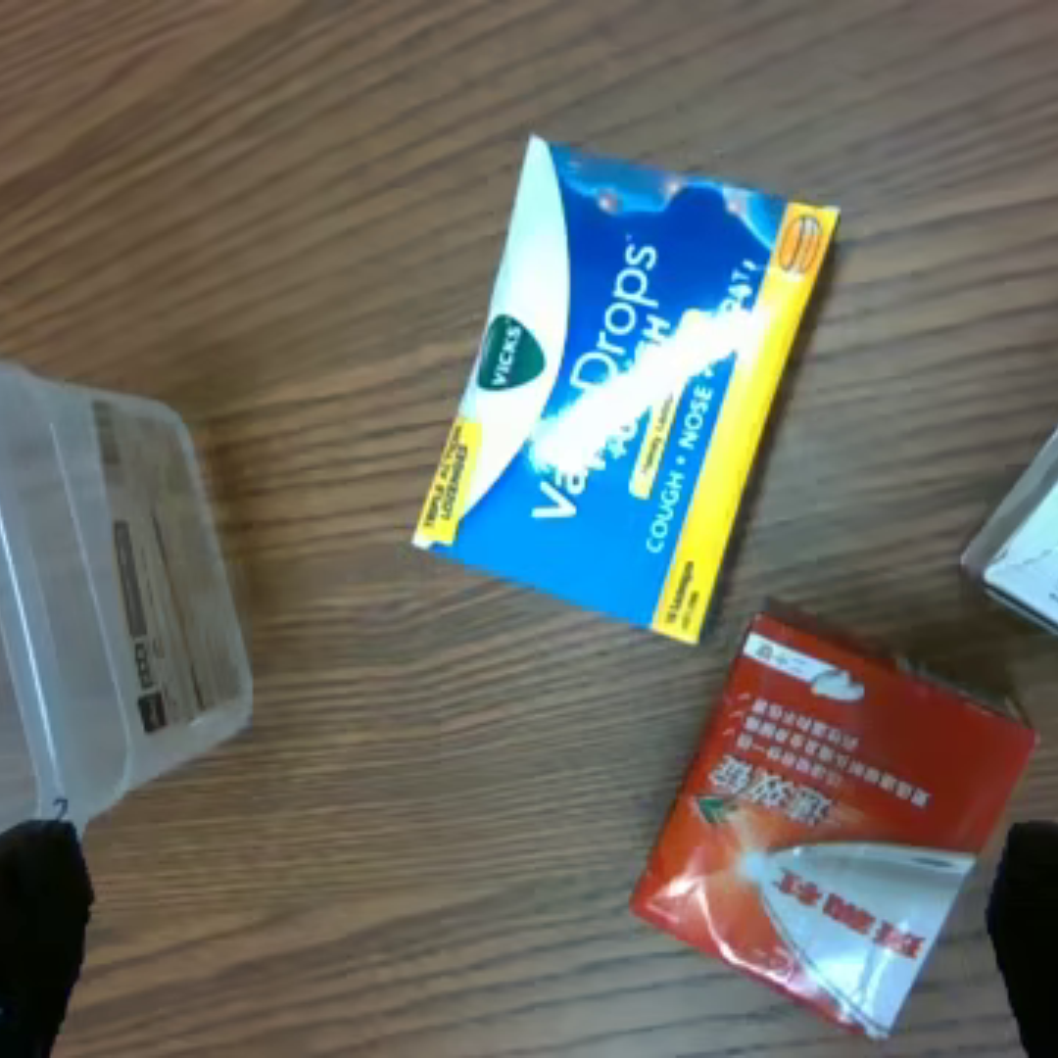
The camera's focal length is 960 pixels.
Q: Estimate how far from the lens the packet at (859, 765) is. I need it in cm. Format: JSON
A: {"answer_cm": 23.0}
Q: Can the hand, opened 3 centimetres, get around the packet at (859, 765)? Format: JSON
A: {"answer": false}
